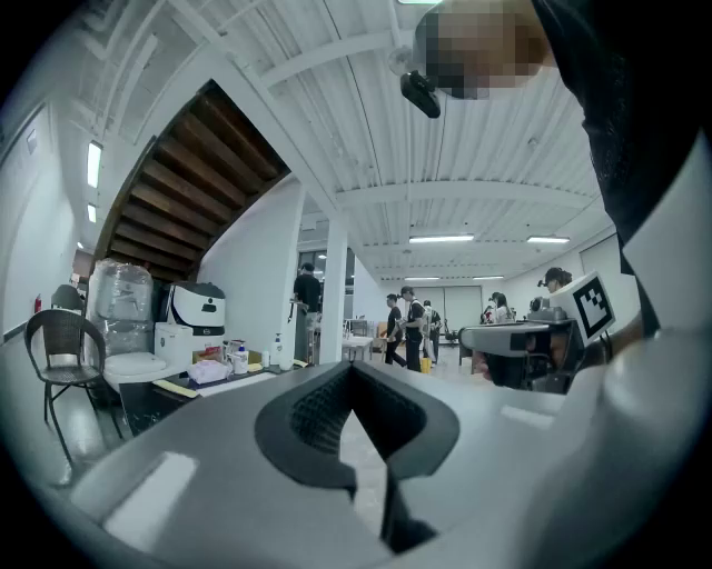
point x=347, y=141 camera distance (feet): 4.9
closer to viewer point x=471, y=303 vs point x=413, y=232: point x=413, y=232
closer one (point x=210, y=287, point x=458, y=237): point x=210, y=287
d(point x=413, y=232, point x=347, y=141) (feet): 7.8
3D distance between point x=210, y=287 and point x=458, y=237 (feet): 12.0
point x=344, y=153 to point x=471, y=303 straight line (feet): 18.2
